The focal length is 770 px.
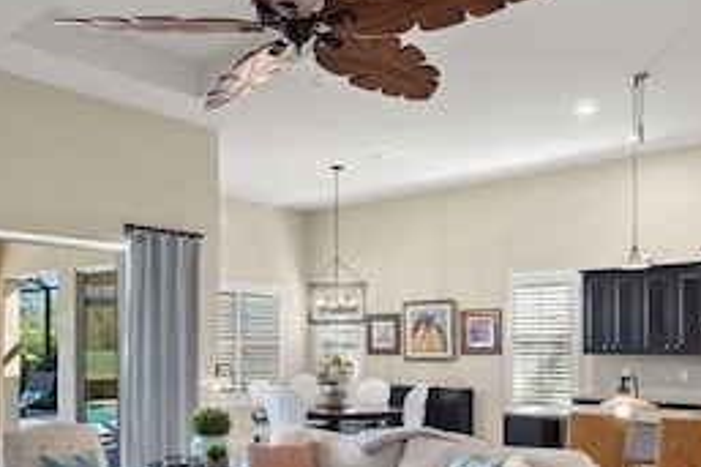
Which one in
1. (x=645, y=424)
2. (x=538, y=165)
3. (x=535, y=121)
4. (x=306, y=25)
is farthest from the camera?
(x=538, y=165)

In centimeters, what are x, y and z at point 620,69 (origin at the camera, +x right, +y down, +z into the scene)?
(184, -106, 572)

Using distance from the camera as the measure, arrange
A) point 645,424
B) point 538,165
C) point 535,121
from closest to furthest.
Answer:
point 645,424 < point 535,121 < point 538,165

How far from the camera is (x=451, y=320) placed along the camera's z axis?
936cm

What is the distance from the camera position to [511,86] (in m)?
6.04

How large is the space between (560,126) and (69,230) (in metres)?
4.27

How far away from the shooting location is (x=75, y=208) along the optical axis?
19.2 ft

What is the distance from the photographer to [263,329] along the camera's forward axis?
10.0m

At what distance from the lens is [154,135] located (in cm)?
653

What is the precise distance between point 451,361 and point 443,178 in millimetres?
2173

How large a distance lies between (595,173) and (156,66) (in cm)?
485

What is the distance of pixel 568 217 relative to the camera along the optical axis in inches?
341

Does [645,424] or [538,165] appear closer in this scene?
[645,424]

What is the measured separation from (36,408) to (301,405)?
4.21 m

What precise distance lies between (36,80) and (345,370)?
4.15m

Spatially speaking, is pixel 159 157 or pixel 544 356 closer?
pixel 159 157

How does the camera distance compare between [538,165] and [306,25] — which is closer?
[306,25]

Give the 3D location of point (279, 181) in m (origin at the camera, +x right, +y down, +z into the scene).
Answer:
(-0.85, -0.54, 9.07)

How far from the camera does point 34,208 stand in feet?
18.4

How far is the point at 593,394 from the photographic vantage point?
817 cm

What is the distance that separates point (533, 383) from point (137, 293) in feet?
15.3

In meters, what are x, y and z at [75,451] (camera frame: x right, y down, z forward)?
(-1.68, 1.33, 4.39)

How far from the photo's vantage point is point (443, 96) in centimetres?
629
